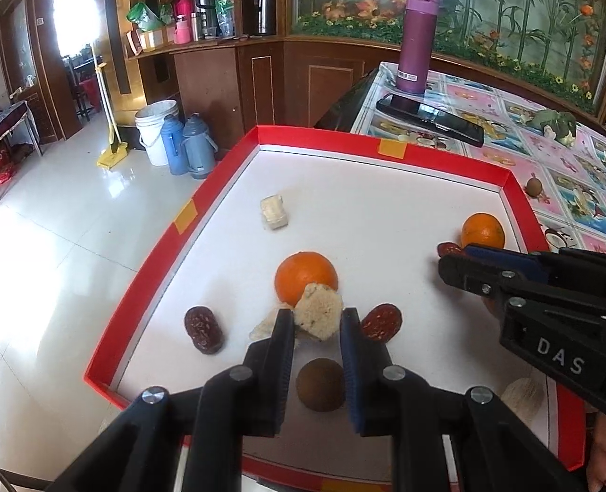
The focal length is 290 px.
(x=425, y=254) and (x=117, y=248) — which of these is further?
(x=117, y=248)

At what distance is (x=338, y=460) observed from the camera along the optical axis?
107mm

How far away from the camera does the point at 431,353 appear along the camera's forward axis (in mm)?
140

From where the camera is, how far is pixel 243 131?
1491mm

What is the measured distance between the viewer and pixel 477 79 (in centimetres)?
99.2

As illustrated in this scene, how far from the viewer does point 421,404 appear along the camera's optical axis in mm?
63

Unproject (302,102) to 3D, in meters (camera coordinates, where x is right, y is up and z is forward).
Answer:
(-0.007, 0.767, 1.423)

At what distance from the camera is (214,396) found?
68 millimetres

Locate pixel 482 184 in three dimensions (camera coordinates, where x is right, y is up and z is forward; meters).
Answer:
(0.177, 0.060, 0.243)

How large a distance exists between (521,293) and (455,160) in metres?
0.19

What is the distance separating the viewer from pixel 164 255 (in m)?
0.17

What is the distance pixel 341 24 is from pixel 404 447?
1.54 m

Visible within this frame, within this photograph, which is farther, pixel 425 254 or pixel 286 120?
pixel 286 120

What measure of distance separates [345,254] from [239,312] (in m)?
0.08

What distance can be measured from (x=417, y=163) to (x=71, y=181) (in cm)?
240.5

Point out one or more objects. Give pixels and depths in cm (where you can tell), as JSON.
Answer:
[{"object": "phone", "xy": [431, 118], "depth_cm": 36.5}, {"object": "red-rimmed white tray", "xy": [382, 146], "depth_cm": 25.2}, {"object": "glossy orange", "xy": [306, 279]}, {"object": "purple flask", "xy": [417, 43], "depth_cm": 41.1}, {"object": "floral-clothed table", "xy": [594, 182]}, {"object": "brown round fruit", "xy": [321, 385], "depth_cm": 11.6}]

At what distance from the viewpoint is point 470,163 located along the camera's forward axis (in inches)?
9.26

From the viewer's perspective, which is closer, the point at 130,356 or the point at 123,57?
the point at 130,356
